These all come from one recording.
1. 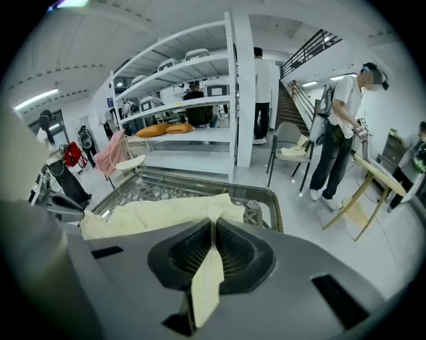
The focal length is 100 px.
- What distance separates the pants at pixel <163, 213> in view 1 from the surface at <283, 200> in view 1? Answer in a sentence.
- The distance is about 125.8 cm.
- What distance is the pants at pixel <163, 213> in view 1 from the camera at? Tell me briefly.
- Depth: 23.6 cm.
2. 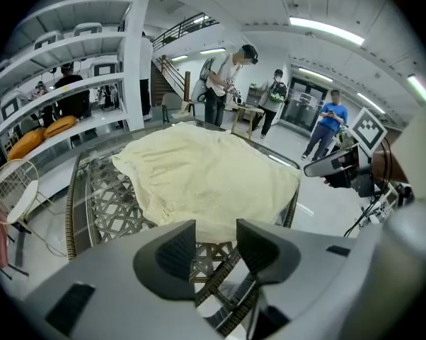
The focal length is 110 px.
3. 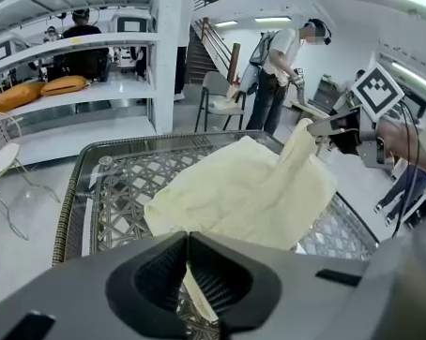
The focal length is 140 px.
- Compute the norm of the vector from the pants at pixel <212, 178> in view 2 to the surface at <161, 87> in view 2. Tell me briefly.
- Straight line: 506.2 cm.
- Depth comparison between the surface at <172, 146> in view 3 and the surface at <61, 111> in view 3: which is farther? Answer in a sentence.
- The surface at <61, 111> in view 3 sits farther back.
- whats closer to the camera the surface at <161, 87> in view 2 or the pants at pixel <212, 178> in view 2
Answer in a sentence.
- That's the pants at pixel <212, 178> in view 2.
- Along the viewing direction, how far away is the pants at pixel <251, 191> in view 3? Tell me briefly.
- Somewhere near 26.1 cm.
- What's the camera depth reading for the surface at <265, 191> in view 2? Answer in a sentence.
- That's 21.3 cm.
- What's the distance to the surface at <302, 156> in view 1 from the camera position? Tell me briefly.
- Somewhere near 97.3 cm.
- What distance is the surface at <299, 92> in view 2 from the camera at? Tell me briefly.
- 339.9 cm, roughly.
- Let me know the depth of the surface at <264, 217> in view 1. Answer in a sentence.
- It's roughly 24.6 cm from the lens.
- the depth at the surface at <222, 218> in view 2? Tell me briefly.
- Maybe 15.0 cm.
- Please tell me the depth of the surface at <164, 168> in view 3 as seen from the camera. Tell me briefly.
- 30.4 cm or so.
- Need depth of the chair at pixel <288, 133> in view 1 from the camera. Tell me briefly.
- Estimated at 112.1 cm.
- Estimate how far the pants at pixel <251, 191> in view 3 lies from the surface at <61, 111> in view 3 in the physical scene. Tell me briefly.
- About 214.3 cm, straight-line.
